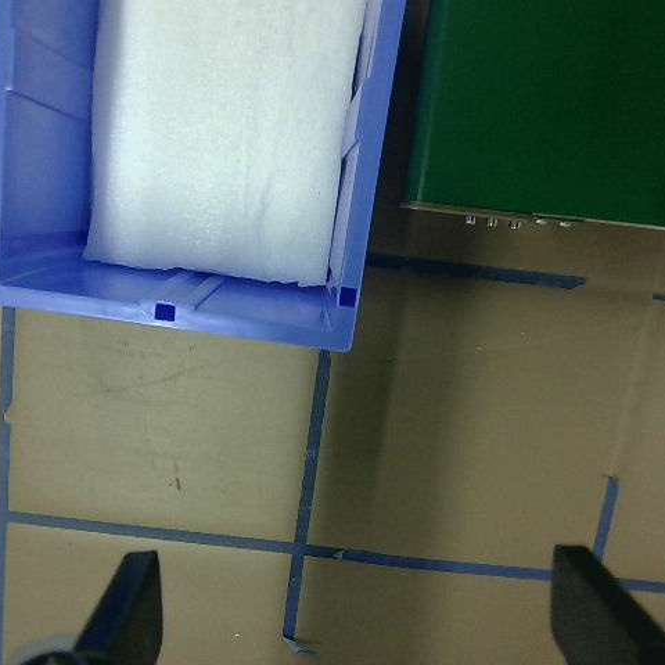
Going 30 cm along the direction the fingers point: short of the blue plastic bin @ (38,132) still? no
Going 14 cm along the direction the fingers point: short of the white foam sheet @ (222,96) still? yes
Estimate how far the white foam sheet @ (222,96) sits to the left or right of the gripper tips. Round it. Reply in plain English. Lining my fingers up with the white foam sheet @ (222,96) takes a sideways move of 6 cm left.
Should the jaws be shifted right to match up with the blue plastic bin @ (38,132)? no
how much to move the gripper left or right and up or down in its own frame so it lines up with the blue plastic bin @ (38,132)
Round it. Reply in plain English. The sideways and vertical offset from the gripper's axis to the blue plastic bin @ (38,132) is 16 cm left and 15 cm up.
